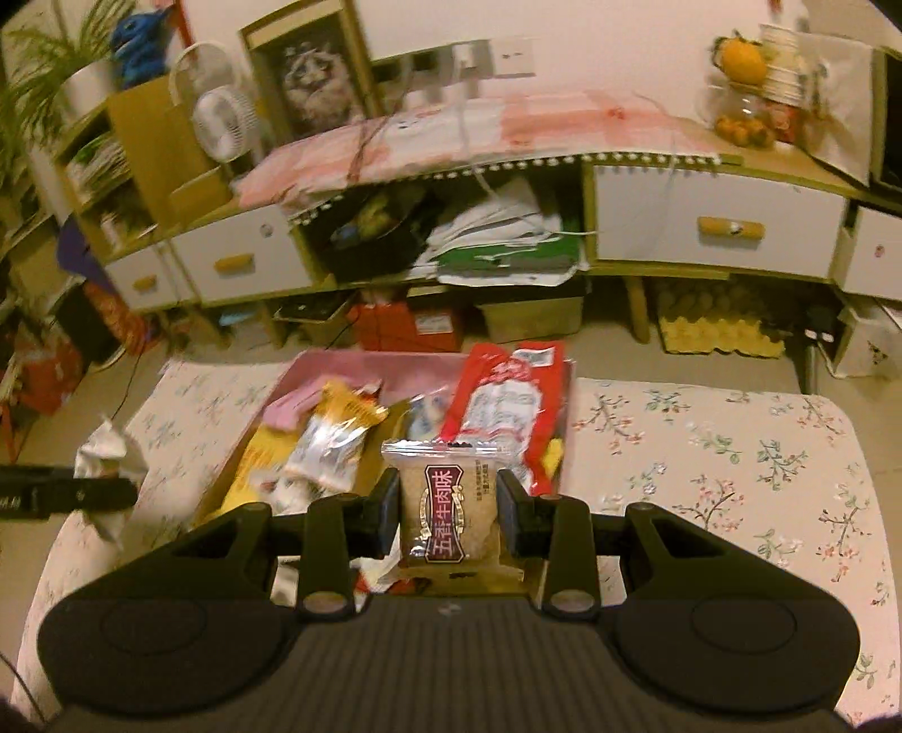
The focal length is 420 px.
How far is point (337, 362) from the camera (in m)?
0.376
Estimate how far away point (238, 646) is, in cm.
4.3
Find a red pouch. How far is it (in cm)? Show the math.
Location: (505, 400)
Edges: (448, 409), (556, 419)
Size in the image = √((556 - 448)² + (419 - 409)²) = 108 px
Real size ≈ 6.9 cm
Distance = focal length · real size / size in the image = 420 · 6.9 / 108 = 26.8 cm
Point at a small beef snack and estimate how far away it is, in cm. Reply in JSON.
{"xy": [449, 510], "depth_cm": 12.2}
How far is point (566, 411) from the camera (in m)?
0.267
